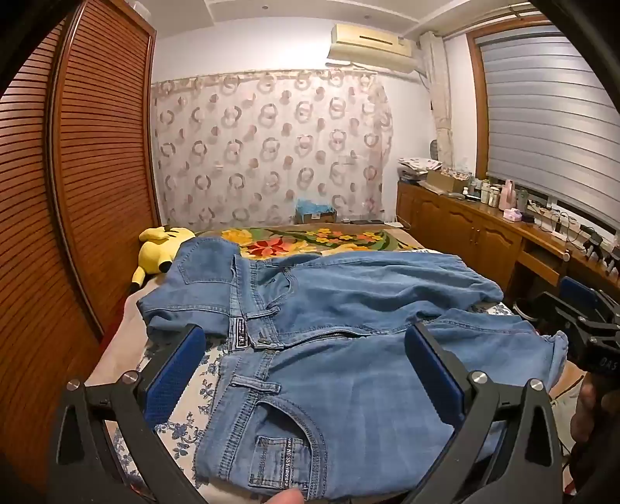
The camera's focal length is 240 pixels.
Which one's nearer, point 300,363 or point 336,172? Point 300,363
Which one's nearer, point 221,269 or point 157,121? Point 221,269
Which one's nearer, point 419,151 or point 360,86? Point 360,86
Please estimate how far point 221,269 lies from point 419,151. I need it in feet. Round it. 8 ft
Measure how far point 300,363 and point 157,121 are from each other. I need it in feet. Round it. 7 ft
